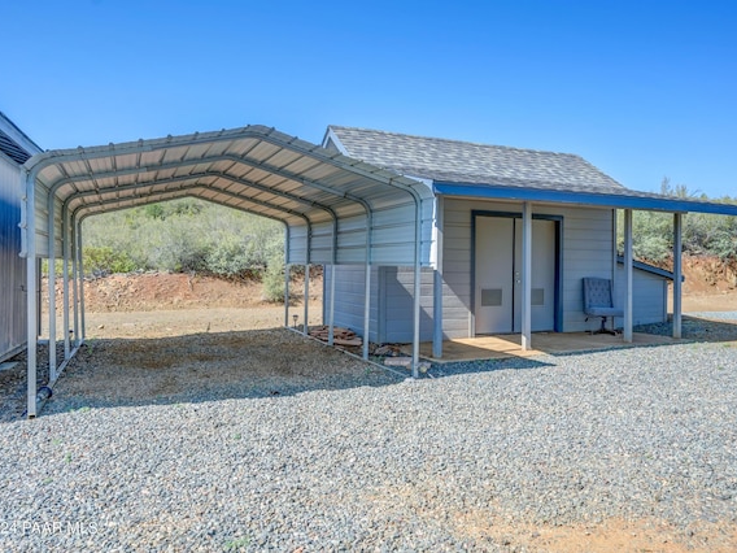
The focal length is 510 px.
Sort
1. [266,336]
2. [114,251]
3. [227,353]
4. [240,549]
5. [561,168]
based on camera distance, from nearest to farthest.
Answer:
1. [240,549]
2. [227,353]
3. [266,336]
4. [561,168]
5. [114,251]

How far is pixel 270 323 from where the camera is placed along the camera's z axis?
12115 millimetres

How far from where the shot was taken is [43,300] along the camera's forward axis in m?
14.5

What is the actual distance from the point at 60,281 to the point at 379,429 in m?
14.9

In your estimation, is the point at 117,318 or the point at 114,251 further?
the point at 114,251

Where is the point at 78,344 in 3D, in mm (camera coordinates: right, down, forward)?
(-4804, 1130, 8635)

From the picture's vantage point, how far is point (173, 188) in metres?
8.50

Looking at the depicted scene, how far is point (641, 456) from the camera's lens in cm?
369

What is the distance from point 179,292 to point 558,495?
14968 mm

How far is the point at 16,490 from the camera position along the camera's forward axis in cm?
314

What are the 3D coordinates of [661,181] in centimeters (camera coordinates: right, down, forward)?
(1492, -486, 2553)

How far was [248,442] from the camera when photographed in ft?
13.1

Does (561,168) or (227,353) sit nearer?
(227,353)

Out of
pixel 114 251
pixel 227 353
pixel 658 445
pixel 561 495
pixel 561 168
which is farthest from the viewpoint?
pixel 114 251

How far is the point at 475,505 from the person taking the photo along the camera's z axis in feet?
9.61

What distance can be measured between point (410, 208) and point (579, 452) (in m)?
3.61

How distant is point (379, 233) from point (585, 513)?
503cm

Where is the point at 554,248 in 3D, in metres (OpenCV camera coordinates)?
(3.70, -0.55, 10.02)

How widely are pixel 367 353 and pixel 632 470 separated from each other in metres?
4.73

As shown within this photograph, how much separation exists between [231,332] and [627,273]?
24.8 feet

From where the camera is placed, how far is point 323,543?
8.20ft

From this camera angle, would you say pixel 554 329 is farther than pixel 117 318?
No

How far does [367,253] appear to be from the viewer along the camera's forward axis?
7.46 m
